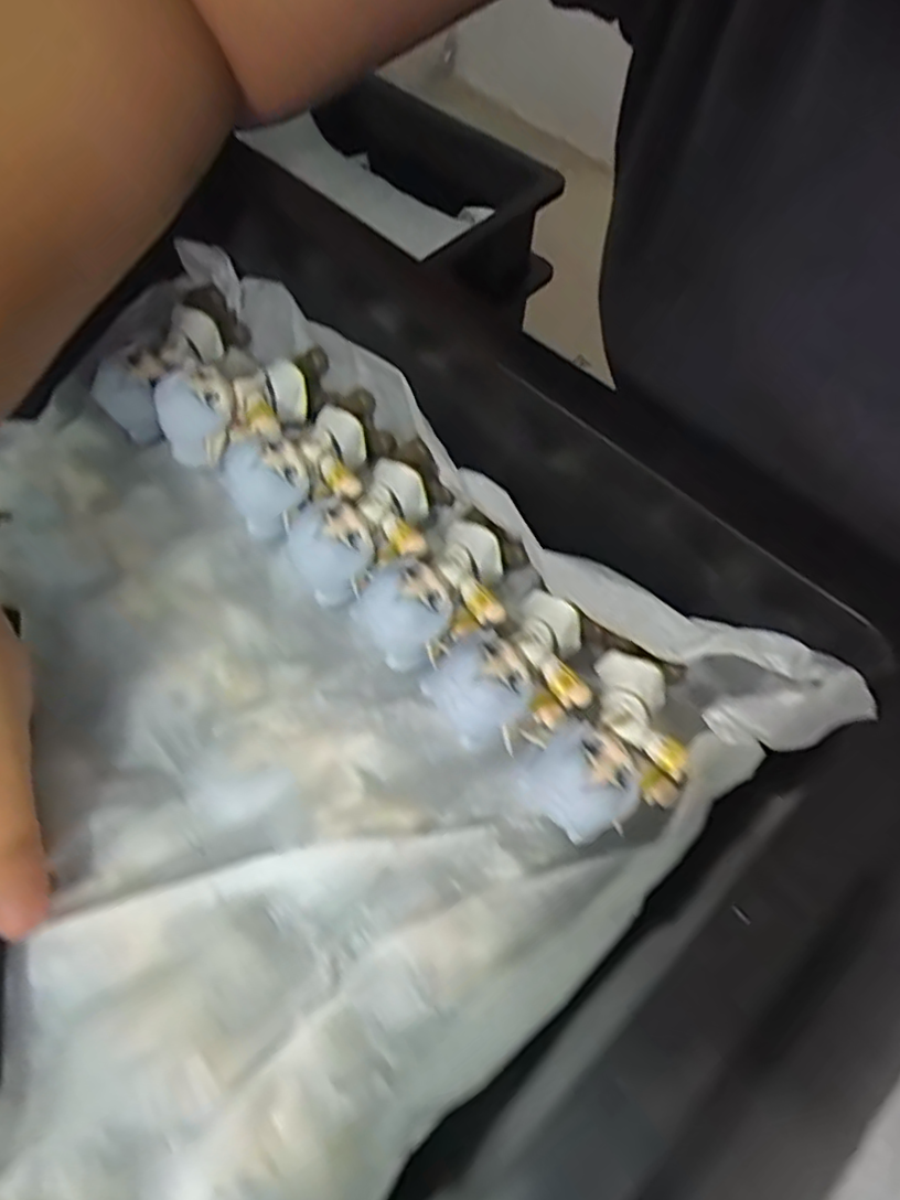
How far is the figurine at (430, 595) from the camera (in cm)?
22.5
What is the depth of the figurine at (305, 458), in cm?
25.0
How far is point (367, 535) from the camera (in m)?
0.222
